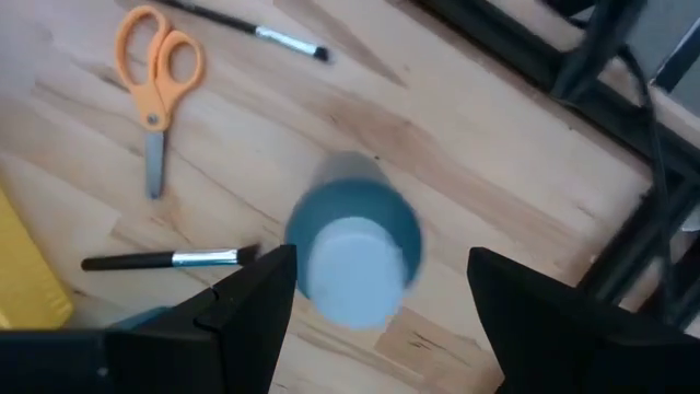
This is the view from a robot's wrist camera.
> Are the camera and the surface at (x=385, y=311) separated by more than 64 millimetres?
yes
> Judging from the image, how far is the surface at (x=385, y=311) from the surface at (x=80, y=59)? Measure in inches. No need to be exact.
approximately 11 inches
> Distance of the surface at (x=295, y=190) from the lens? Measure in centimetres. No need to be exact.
approximately 26 centimetres
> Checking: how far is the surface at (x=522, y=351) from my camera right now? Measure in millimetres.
approximately 78 millimetres
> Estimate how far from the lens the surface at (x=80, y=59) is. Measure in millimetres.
approximately 236 millimetres
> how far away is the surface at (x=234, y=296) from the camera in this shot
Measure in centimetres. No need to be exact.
approximately 7 centimetres
